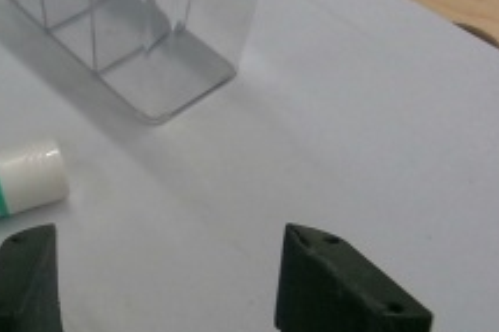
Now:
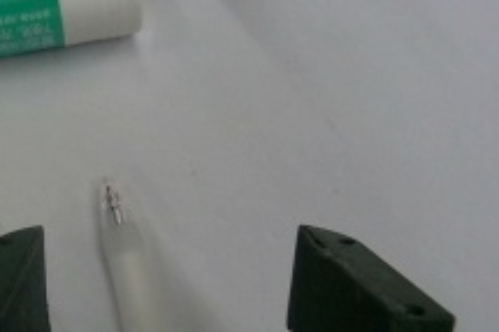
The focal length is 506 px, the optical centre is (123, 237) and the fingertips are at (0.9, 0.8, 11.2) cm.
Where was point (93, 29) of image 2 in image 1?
[31, 198]
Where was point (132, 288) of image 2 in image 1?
out of view
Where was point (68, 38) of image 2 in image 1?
[11, 208]
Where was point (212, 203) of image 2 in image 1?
[146, 327]
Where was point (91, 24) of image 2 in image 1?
[28, 195]
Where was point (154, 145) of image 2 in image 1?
[91, 284]
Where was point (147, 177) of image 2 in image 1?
[87, 313]
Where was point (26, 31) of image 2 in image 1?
out of view
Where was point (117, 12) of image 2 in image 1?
[47, 183]
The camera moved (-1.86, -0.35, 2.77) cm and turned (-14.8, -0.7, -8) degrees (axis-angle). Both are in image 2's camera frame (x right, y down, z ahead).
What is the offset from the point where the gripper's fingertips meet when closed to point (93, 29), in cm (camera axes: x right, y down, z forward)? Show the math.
Same point in image 1: (31, 198)
Lens distortion: small
Without the rotation = (31, 198) rotated by (14.8, 0.7, 8) degrees = (48, 48)
Parallax in x = 48 - 93 = -45 px
Pixels from centre = 48 - 123 = -75 px
Depth = (focal length * move right - pixels from centre * move ahead) / parallax = (506 * (-1.86) - (-75) * 2.77) / (-45) = (-941.16 - (-207.75)) / (-45) = -733.41 / (-45) = 16.3 cm
Right of the camera = (x - centre x) * depth / focal length = (93 - 123) * 16.3 / 506 = -1.0 cm
Down from the camera = (y - centre y) * depth / focal length = (29 - 237) * 16.3 / 506 = -6.7 cm
From the fingertips = (right, down, depth) - fingertips = (-1.0, -6.7, 16.3) - (0.9, 0.8, 11.2) = (-1.9, -7.5, 5.1) cm
If I closed now, would that point be between the fingertips? no
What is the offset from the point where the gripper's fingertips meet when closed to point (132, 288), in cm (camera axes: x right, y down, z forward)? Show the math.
Same point in image 1: out of view, so can't triangulate
Depth by eye ≈ 15.2 cm
Right of the camera = (x - centre x) * depth / focal length = (132 - 123) * 15.2 / 506 = 0.3 cm
Down from the camera = (y - centre y) * depth / focal length = (288 - 237) * 15.2 / 506 = 1.5 cm
From the fingertips = (right, down, depth) - fingertips = (0.3, 1.5, 15.2) - (0.9, 0.8, 11.2) = (-0.6, 0.7, 4.0) cm
If I closed now, would that point be between the fingertips? no
